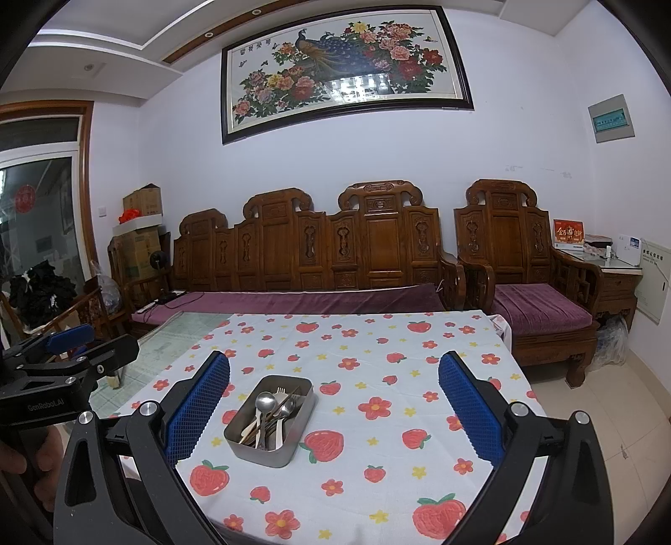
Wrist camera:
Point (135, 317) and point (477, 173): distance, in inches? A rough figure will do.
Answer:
I get 98 in.
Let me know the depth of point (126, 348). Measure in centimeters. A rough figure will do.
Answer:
The depth is 13 cm.
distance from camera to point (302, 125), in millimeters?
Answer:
1508 mm.
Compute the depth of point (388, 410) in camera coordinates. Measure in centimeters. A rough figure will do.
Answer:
Around 48 cm.
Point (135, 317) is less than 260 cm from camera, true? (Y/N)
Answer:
Y
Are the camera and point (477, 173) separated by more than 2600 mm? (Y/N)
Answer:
N
